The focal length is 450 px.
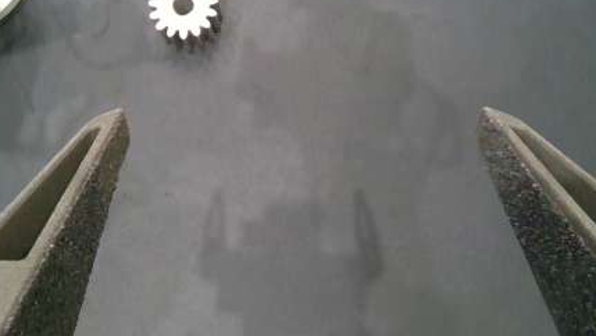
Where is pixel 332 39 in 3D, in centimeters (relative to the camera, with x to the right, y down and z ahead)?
(2.6, -9.9, 34.5)

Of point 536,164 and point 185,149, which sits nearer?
point 536,164

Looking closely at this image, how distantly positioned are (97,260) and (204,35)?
0.610 ft

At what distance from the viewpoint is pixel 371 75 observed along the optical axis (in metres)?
0.34

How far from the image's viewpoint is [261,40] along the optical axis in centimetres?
34.3

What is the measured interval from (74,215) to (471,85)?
32.3 cm

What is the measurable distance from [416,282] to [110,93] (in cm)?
26.9

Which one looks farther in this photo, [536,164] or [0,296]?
[536,164]

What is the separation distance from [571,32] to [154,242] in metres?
0.35

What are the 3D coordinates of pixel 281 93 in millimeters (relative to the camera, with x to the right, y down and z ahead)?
(-13, -57, 341)

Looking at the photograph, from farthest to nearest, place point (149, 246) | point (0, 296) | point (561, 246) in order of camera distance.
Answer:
1. point (149, 246)
2. point (561, 246)
3. point (0, 296)

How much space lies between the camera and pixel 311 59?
34.4 cm

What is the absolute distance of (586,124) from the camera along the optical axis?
350 mm

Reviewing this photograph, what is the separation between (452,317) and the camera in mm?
338

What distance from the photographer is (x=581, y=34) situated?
35.4cm

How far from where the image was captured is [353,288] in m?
0.34

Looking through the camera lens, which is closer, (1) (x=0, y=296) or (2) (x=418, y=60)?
(1) (x=0, y=296)

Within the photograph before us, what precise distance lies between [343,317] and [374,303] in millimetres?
24

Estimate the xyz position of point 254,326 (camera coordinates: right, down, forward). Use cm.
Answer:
(-3.2, 11.5, 33.1)

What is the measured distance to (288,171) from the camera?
0.34 m

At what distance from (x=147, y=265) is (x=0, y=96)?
0.18 metres

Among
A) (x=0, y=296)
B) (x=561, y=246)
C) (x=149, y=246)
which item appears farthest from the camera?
(x=149, y=246)

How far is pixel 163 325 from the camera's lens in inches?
12.92
